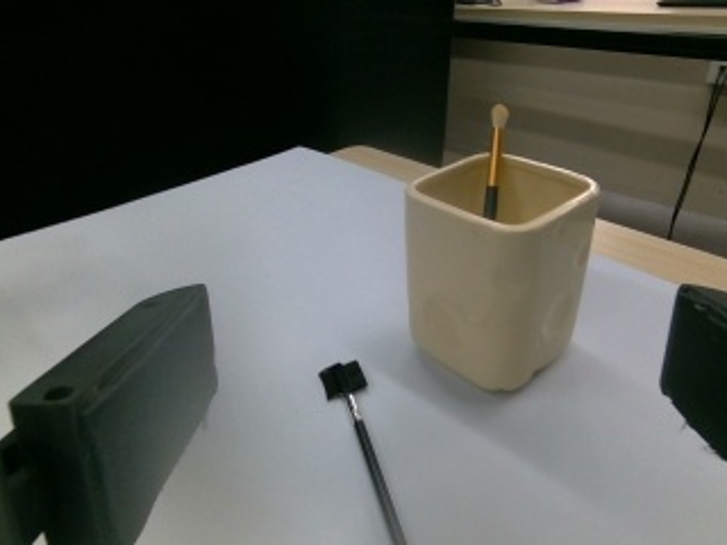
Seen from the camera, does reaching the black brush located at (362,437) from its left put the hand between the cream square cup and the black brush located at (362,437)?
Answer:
no
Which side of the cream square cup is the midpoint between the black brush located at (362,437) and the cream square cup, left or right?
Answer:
left
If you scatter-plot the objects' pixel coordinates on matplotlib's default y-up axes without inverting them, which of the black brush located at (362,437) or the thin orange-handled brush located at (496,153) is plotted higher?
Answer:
the black brush
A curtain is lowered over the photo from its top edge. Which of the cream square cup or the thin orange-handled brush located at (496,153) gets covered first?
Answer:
the thin orange-handled brush
